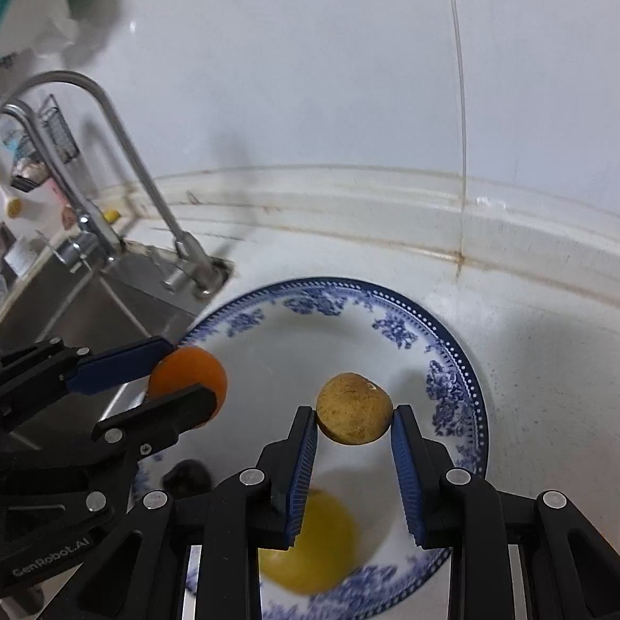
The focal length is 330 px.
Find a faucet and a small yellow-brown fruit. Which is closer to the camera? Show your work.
Faucet: pixel (196, 265), depth ≈ 27.2 cm
Small yellow-brown fruit: pixel (353, 408), depth ≈ 11.1 cm
Depths: 11.1 < 27.2
Answer: small yellow-brown fruit
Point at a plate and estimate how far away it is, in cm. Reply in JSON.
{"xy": [282, 338], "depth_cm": 21.4}
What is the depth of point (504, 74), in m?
0.13
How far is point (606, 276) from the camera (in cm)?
17.5
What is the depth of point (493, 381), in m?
0.17
